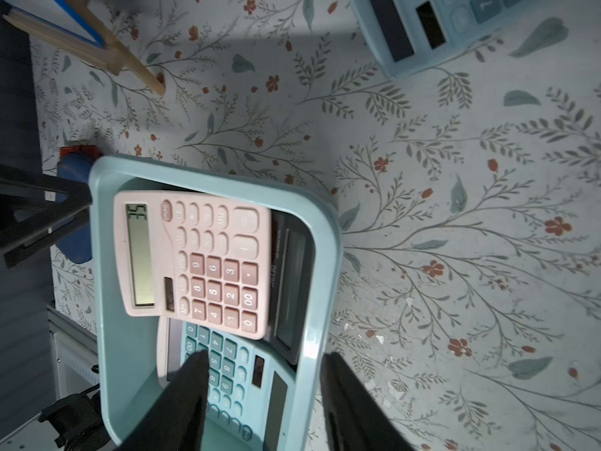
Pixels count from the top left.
### Distance from camera: which is greater, the spot at (81,436) or the spot at (228,309)?
The spot at (81,436)

### Between the spot at (74,115) and the spot at (81,436), how far is it? Round it.
0.49 metres

### Report the depth value at the spot at (441,100). Round it.
0.24 metres

### How far is the spot at (351,384) away from the spot at (228,309)? Round it.
0.17 metres

### Which is nearer to us in this shot, the spot at (225,79) or the spot at (351,384)?
The spot at (351,384)

### Please tell me the depth of the spot at (360,260) as seen from the camera. Round it.
0.29 metres

### distance from camera to the spot at (74,115)? Round it.
0.39 metres

### What is the distance between the spot at (360,260) and the spot at (441,100), measured point to point? Round it.
0.16 metres

